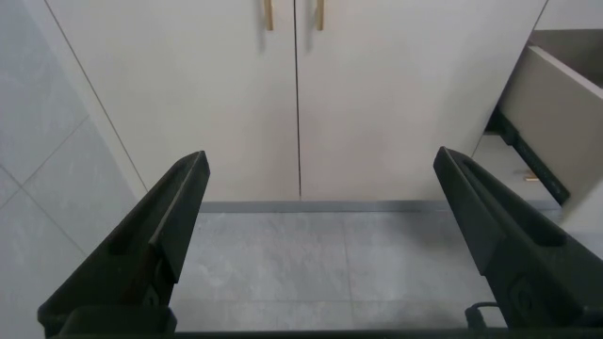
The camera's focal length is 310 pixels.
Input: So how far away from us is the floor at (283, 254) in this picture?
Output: 886 millimeters
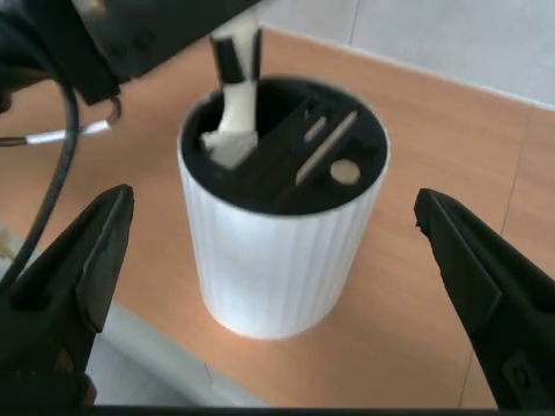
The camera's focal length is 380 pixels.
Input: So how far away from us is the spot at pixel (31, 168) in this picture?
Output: 539 millimeters
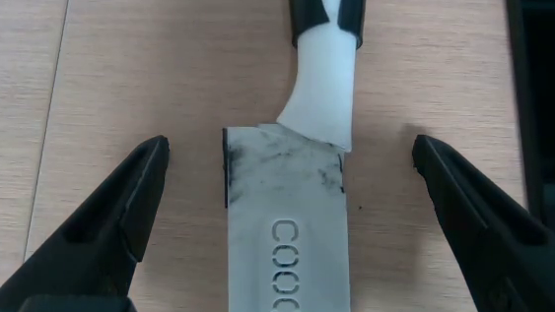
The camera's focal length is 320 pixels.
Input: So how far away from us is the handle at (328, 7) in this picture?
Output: 125 millimeters
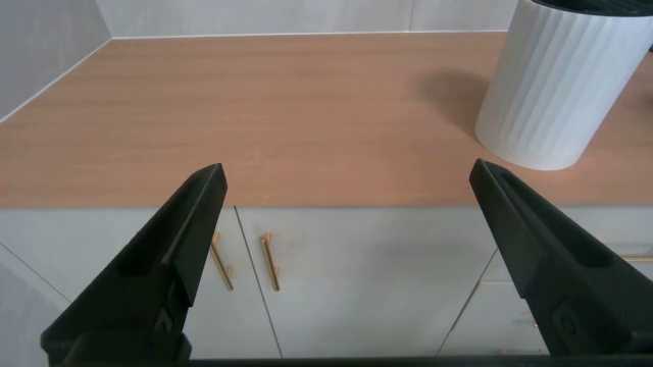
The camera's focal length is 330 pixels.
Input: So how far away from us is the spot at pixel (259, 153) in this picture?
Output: 505 millimeters
